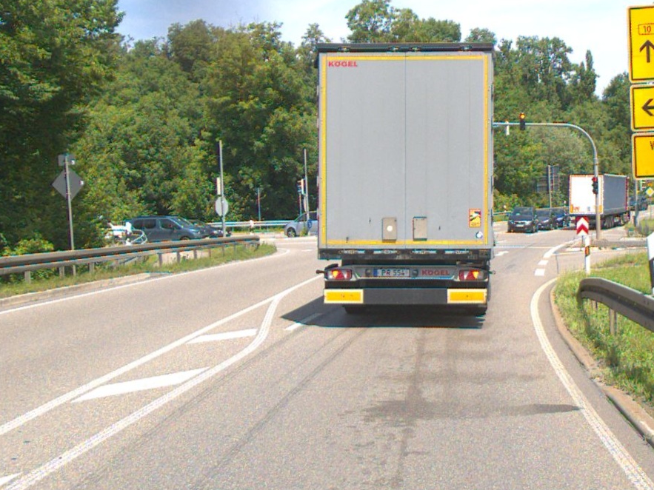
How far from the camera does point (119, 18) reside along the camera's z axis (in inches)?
1257

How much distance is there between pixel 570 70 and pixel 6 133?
15.9 metres

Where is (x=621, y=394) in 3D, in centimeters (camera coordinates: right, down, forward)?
(255, 124, 1024)

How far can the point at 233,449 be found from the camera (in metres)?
8.18

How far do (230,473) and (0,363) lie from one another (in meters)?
6.54

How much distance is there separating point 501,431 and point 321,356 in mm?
5138

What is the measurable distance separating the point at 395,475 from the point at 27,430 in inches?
122

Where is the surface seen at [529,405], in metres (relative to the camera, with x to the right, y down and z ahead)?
(1.72, 1.30, 10.09)

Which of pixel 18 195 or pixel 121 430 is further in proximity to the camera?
pixel 18 195

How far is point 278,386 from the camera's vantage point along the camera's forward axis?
11397mm

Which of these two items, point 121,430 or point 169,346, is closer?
point 121,430

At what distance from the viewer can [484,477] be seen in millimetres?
7266

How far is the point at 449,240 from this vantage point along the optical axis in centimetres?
1683

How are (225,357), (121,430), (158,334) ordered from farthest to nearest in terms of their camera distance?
1. (158,334)
2. (225,357)
3. (121,430)

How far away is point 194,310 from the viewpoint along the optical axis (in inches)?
817

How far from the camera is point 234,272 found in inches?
1319

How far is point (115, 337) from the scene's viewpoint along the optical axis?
16.2 meters

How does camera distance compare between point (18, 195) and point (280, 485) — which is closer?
point (280, 485)

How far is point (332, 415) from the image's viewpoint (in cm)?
961

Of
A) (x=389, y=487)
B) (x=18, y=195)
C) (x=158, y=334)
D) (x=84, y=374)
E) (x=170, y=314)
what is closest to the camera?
(x=389, y=487)

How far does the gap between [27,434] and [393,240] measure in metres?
8.85

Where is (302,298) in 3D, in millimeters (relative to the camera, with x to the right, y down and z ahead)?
(-470, 1011, 23696)

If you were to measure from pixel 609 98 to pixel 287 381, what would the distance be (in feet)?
35.3
